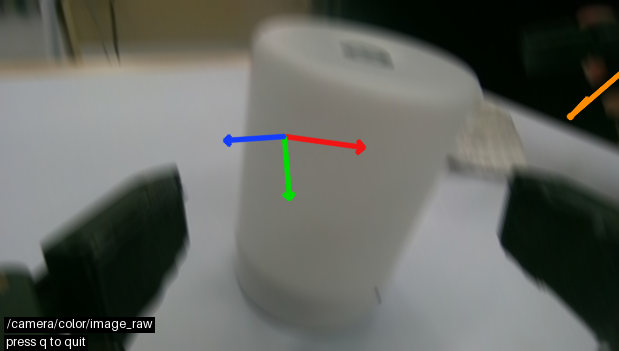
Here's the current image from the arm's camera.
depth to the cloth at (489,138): 0.313 m
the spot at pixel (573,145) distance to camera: 0.413 m
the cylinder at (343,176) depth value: 0.103 m
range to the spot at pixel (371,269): 0.131 m
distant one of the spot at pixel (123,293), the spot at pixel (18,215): the spot at pixel (18,215)
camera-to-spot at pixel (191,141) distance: 0.267 m
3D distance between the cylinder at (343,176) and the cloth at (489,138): 0.271 m
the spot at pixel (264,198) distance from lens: 0.122 m
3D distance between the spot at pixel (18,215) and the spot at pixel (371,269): 0.195 m
